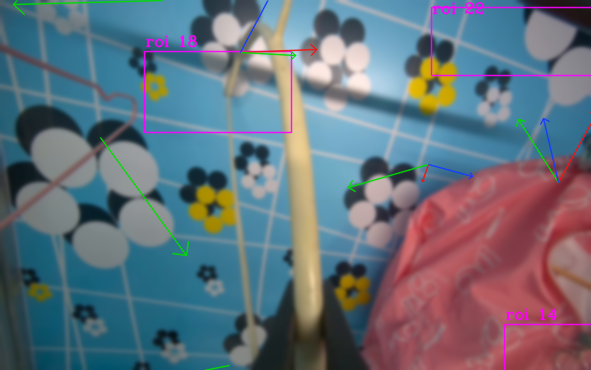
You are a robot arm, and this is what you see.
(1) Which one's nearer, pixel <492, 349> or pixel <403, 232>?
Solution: Pixel <492, 349>.
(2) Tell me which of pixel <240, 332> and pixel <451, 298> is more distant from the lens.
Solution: Pixel <240, 332>.
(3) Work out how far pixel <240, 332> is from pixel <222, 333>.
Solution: 0.042 metres.
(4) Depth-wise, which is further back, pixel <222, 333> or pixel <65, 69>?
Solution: Pixel <222, 333>.
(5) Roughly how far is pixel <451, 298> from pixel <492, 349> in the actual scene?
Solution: 0.061 metres.
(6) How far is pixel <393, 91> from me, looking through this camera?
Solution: 0.361 metres.
